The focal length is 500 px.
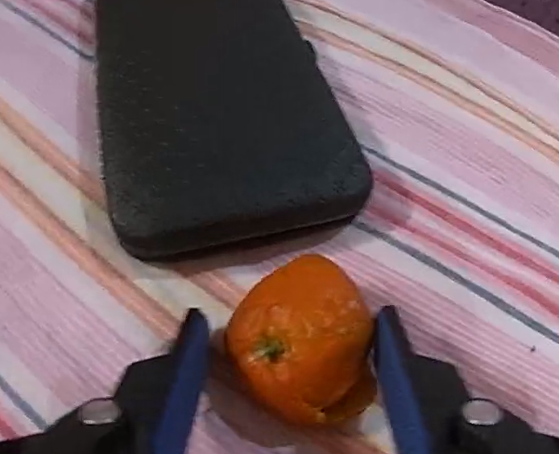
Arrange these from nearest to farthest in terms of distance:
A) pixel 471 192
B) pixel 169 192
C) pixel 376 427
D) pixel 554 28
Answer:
pixel 376 427, pixel 169 192, pixel 471 192, pixel 554 28

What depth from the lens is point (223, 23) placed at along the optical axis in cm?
18.0

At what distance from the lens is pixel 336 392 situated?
0.357ft

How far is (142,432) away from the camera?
0.077 metres

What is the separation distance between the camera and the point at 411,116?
0.583 feet

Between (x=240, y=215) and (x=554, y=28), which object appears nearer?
(x=240, y=215)

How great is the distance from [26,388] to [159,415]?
53 millimetres

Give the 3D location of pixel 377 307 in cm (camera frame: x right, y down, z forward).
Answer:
(2.7, 2.3, 13.8)

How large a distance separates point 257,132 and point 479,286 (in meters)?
0.084

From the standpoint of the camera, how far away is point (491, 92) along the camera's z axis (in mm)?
187

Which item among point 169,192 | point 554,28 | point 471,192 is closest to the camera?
point 169,192

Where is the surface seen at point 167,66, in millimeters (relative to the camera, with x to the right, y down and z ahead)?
(-40, -56, 165)

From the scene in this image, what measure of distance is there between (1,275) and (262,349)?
7.9 centimetres

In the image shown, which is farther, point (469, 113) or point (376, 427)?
point (469, 113)

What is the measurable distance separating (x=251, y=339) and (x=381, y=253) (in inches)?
2.16

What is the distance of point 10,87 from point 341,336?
153 millimetres

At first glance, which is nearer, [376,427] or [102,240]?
[376,427]

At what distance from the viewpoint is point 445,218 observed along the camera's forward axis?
15.6cm

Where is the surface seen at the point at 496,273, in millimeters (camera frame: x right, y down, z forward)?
(68, 15, 146)

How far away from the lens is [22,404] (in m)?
0.107

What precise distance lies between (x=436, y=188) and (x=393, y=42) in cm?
7.6

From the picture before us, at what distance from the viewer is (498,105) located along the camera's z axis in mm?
184

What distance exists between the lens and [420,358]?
9.5 cm
